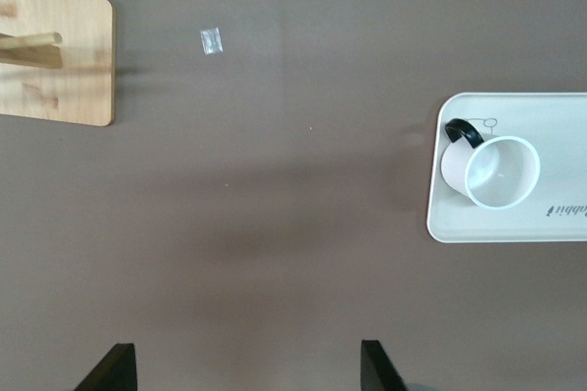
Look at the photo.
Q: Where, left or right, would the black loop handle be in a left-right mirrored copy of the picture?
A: left
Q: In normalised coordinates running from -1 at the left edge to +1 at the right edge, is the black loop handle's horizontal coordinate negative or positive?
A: positive
